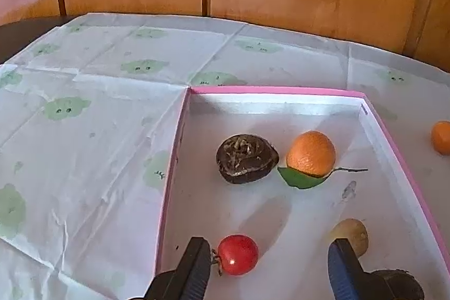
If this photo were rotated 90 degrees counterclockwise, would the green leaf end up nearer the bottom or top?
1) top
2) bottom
1
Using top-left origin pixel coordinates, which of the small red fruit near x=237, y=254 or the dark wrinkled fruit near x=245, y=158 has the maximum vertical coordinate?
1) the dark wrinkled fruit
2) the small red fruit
2
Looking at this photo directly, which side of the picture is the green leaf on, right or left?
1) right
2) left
1
